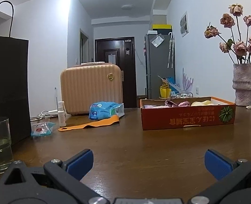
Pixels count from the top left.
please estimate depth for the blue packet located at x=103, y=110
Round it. The camera is 73 centimetres from the blue packet located at x=103, y=110.
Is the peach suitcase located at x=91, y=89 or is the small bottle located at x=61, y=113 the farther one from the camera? The peach suitcase, it's more distant.
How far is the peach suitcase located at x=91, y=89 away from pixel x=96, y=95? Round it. ~4 centimetres
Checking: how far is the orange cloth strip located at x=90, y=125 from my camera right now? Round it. The camera is 63 centimetres from the orange cloth strip located at x=90, y=125.
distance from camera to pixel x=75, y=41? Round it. Its depth is about 335 centimetres.
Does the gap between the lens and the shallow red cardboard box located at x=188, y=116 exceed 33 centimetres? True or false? true
